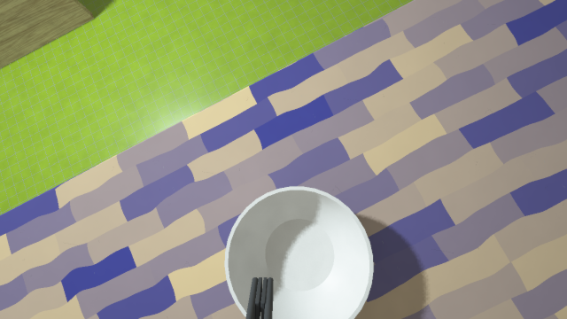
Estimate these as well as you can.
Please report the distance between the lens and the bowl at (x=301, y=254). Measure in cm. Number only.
26.3
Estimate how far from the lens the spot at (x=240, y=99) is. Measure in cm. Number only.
30.2
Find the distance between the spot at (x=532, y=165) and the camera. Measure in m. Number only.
0.258
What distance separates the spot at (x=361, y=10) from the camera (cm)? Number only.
110.0
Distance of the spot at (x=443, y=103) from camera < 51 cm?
yes
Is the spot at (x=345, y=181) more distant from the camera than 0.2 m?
yes
